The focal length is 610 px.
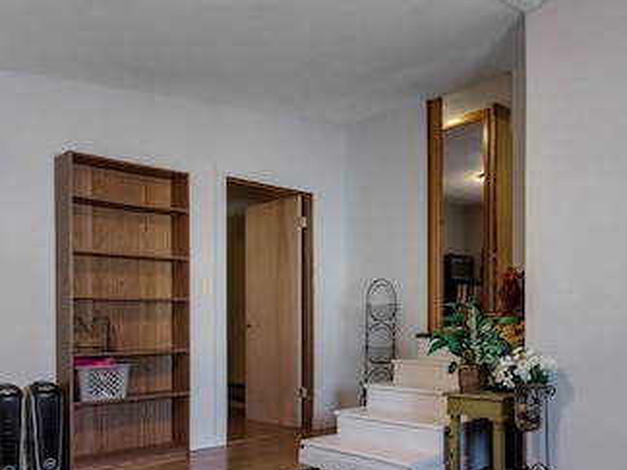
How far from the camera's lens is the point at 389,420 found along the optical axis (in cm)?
397

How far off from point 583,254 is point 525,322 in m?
0.57

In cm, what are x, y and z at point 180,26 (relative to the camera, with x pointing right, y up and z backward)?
(-71, 117, -385)

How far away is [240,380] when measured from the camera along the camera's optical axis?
7.65 meters

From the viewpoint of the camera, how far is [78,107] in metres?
4.79

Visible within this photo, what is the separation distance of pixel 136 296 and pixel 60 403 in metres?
0.92

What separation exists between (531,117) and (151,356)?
3.28 m

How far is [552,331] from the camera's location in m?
3.15

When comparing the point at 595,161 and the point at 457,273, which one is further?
the point at 457,273

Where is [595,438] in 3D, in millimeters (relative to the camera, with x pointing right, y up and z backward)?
(1452, -1049, -2866)

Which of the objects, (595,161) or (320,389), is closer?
(595,161)

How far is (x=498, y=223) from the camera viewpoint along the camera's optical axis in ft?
15.4

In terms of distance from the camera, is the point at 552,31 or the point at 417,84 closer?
the point at 552,31

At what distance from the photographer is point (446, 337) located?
3693 millimetres

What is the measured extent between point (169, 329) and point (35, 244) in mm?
1083

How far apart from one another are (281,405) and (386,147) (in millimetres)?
2578

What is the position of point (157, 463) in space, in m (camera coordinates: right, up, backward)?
(-1.07, -1.61, -4.42)

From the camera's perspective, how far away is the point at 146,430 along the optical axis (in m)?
4.83

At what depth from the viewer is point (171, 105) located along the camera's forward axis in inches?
203

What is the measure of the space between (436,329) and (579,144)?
2.24 m

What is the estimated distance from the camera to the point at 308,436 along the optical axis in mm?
5236

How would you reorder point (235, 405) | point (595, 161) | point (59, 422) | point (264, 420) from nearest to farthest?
point (595, 161) < point (59, 422) < point (264, 420) < point (235, 405)

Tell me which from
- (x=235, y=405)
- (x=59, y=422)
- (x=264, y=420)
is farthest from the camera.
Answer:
(x=235, y=405)
